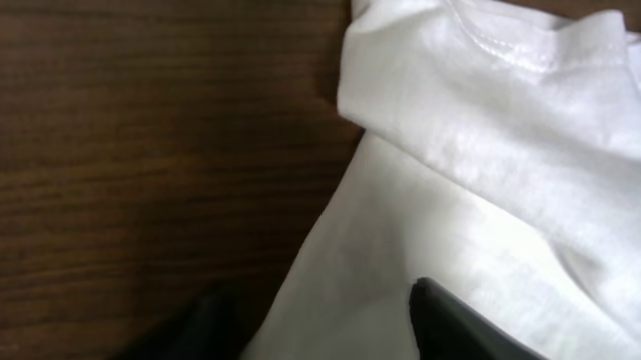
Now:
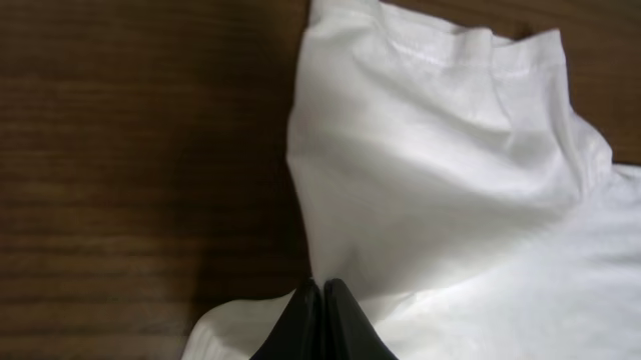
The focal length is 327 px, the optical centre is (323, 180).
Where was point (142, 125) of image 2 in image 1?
[117, 223]
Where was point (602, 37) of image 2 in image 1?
out of view
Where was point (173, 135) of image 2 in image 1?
[162, 233]
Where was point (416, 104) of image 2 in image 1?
[518, 142]
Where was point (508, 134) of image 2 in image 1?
out of view
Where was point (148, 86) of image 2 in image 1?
[124, 164]
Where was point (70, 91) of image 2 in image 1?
[12, 185]
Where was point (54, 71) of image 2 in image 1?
out of view
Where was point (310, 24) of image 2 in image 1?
[348, 47]
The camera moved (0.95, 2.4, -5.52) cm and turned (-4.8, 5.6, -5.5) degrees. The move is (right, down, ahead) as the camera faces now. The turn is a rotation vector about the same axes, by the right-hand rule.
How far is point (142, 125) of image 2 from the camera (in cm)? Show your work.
Same point in image 1: (117, 223)
Lens distortion: small
Corrected for the turn = (117, 223) rotated by (4.8, -5.6, 5.5) degrees = (68, 175)
Shift in x = 68 − 142 = -74 px
Pixels from centre = 68 − 323 = -255 px
Depth = (focal length × move right − pixels from centre × move ahead) / shift = (327 × 0.95 − (-255) × (-5.52)) / (-74) = (310.65 − 1407.6) / (-74) = -1096.95 / (-74) = 14.8 cm
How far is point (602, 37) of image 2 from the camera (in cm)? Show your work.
Same point in image 1: out of view, so can't triangulate
Estimated depth ≈ 22.4 cm
